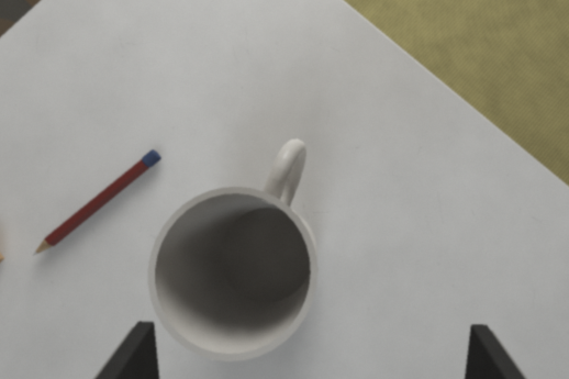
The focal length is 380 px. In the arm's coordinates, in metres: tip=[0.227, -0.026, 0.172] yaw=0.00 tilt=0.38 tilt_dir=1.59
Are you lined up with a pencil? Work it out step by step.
Pencil: pixel (99, 201)
Where the gripper would land: (314, 282)
Gap right in the picture ≈ -0.154 m
Gap up in the picture ≈ 0.056 m
Picture right, in the arm's axes = (cos(yaw), sin(yaw)) = (cos(0.00), sin(0.00)) = (1.000, 0.000)
Picture up, in the arm's axes = (-sin(yaw), cos(yaw)) = (0.000, 1.000)
Move = gap right * picture right + gap up * picture up = -0.154 * (1.000, 0.000) + 0.056 * (0.000, 1.000) = (-0.154, 0.056) m
New position = tip + move = (0.227, -0.026) + (-0.154, 0.056) = (0.073, 0.030) m
Distance to move = sqrt((-0.154)^2 + 0.056^2) = 0.164 m
Lined up (within 0.02 m)? 0.164 >= 0.02, so no
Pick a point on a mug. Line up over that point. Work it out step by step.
Mug: pixel (236, 266)
Where the gripper would land: (314, 282)
Gap right in the picture ≈ -0.055 m
Gap up in the picture ≈ 0.011 m
Picture right, in the arm's axes = (cos(yaw), sin(yaw)) = (cos(0.00), sin(0.00)) = (1.000, 0.000)
Picture up, in the arm's axes = (-sin(yaw), cos(yaw)) = (0.000, 1.000)
Move = gap right * picture right + gap up * picture up = -0.055 * (1.000, 0.000) + 0.011 * (0.000, 1.000) = (-0.055, 0.011) m
New position = tip + move = (0.227, -0.026) + (-0.055, 0.011) = (0.172, -0.015) m
Distance to move = sqrt((-0.055)^2 + 0.011^2) = 0.056 m
Lined up already (within 0.02 m)? 0.056 >= 0.02, so no
